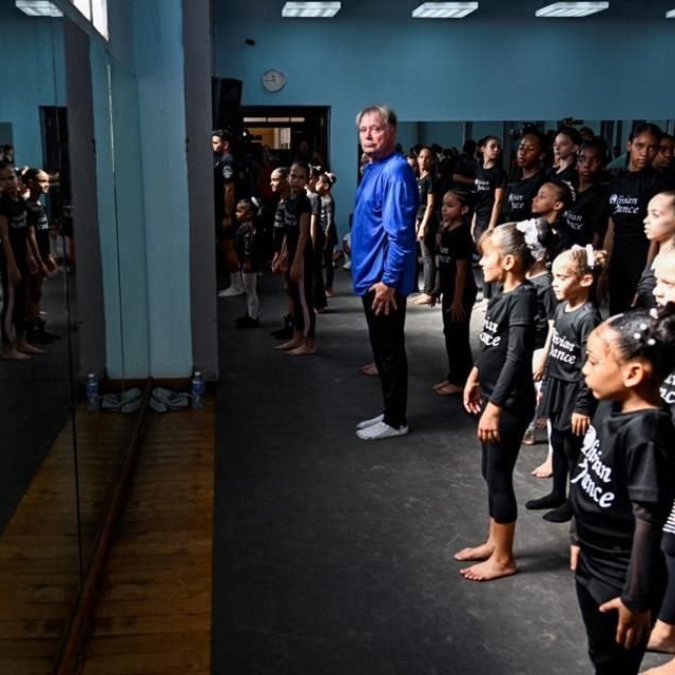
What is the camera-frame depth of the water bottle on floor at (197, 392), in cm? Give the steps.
Edge pixels: (198, 371), (197, 409)
True span across the line of sight ≈ 23.9 cm
Apparent span = √((198 - 197)² + (409 - 371)²) = 38 px
Focal length ≈ 860 px
Depth = focal length × true span / apparent span = 860 × 23.9 / 38 = 540.9 cm
